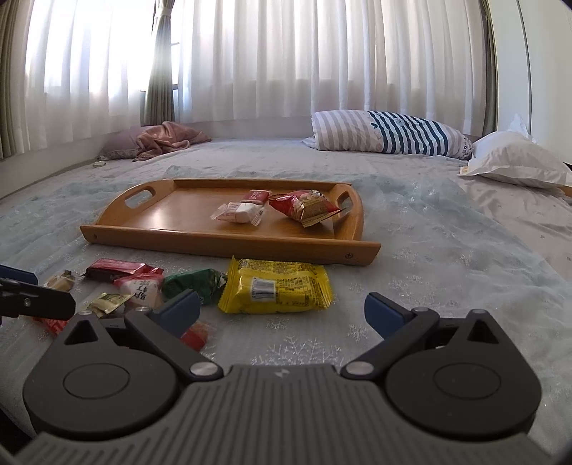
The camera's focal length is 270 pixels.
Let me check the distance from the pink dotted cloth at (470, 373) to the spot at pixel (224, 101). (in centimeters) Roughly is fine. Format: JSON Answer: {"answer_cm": null}
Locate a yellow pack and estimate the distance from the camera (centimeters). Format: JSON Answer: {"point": [277, 286], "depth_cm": 19}
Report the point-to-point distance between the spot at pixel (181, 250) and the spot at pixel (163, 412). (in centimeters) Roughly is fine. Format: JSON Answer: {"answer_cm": 25}
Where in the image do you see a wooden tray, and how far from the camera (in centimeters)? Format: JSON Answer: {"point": [172, 218], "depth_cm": 35}
